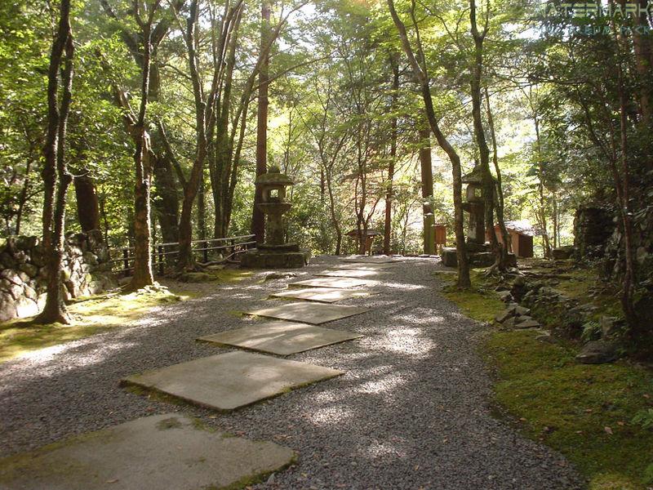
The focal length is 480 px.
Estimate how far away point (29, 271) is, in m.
6.44
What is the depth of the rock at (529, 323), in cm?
518.0
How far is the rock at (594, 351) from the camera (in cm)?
372.9
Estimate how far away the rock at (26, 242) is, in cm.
652.0
